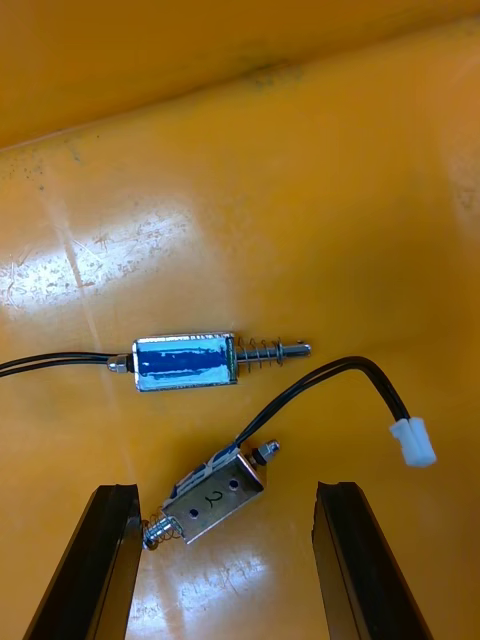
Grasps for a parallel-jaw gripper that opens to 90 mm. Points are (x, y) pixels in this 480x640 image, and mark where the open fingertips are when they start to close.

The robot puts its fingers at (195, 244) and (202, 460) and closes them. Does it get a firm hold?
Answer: No

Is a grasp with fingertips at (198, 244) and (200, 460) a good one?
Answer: No

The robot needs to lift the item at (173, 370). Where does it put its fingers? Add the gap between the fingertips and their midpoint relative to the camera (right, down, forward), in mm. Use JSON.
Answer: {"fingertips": [[195, 298], [204, 416]], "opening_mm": 38, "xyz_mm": [-10, 15, 126]}

